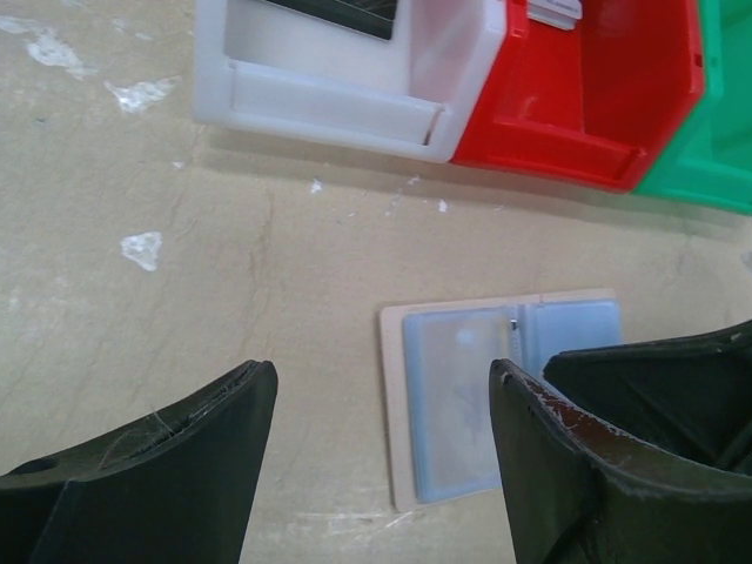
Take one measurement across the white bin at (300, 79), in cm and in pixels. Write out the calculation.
True size ≈ 12.0 cm
Edges: (195, 81), (484, 81)
Apparent size = 484 − 195 = 289 px
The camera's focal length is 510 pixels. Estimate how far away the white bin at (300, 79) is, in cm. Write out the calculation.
Distance from the camera = focal length × true size ÷ apparent size = 510 × 12.0 ÷ 289 = 21.2 cm
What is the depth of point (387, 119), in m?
0.228
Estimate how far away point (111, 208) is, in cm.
21.5
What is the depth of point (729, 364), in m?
0.189
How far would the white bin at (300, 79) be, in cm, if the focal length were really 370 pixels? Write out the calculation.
Distance from the camera = focal length × true size ÷ apparent size = 370 × 12.0 ÷ 289 = 15.4 cm
